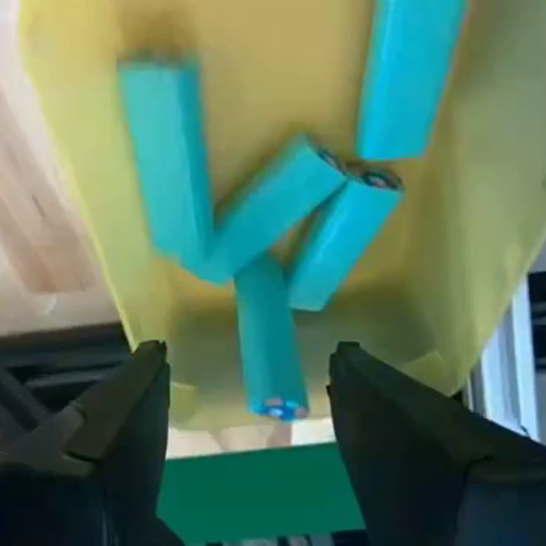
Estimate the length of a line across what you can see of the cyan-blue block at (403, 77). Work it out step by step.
Real size ≈ 2.6 cm
Edges: (366, 72), (444, 84)
Size in pixels = √((444 - 366)² + (84 - 72)²) = 79 px
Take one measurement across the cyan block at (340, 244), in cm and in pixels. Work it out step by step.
Real size ≈ 2.6 cm
Edges: (312, 224), (359, 258)
Size in pixels = √((359 - 312)² + (258 - 224)²) = 58 px
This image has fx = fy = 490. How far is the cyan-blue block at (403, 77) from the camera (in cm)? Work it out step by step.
Depth = focal length × real size / size in pixels = 490 × 2.6 / 79 = 16.1 cm
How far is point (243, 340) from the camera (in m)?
0.196
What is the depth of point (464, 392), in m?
0.208
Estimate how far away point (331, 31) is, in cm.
15.8
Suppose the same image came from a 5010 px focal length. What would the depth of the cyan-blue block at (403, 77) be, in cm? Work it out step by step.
Depth = focal length × real size / size in pixels = 5010 × 2.6 / 79 = 164.9 cm
